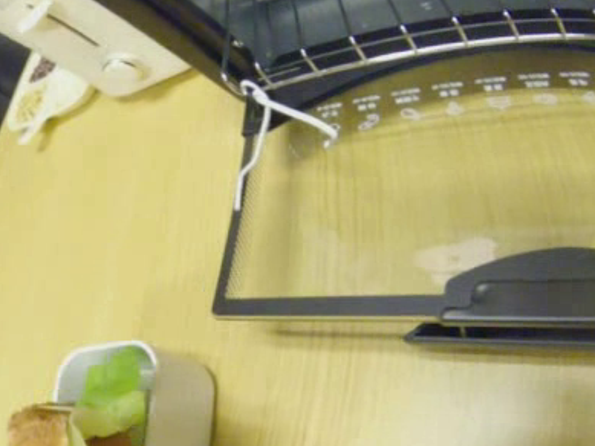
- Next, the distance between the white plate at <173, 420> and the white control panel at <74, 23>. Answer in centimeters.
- 29.5 centimeters
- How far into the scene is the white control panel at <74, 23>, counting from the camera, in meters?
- 0.300 meters
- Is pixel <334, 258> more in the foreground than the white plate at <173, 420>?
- Nope
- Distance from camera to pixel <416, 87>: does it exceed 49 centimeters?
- Nope
